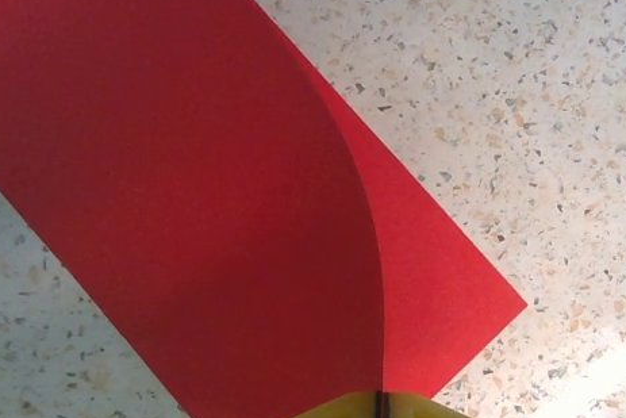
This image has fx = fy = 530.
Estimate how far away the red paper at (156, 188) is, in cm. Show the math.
Physical size ≈ 9.4 cm
Edge pixels: (68, 267), (303, 57)
Size in the image = √((303 - 68)² + (267 - 57)²) = 315 px
Depth = focal length × physical size / size in the image = 530 × 9.4 / 315 = 15.8 cm
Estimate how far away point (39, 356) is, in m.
0.148
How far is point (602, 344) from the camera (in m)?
0.162
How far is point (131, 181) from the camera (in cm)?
15.5
